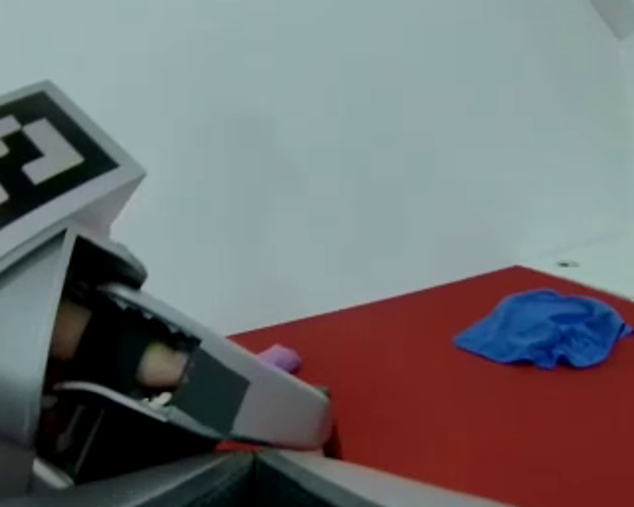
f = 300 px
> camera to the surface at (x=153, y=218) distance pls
Its depth is about 59.5 centimetres.
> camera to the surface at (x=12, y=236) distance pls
Its depth is about 6.7 centimetres.
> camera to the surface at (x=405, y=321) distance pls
Its depth is about 58.0 centimetres.
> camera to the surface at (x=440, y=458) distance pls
Its depth is about 24.9 centimetres.
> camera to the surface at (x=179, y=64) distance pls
Its depth is about 57.4 centimetres.
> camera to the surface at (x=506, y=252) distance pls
Its depth is about 78.5 centimetres.
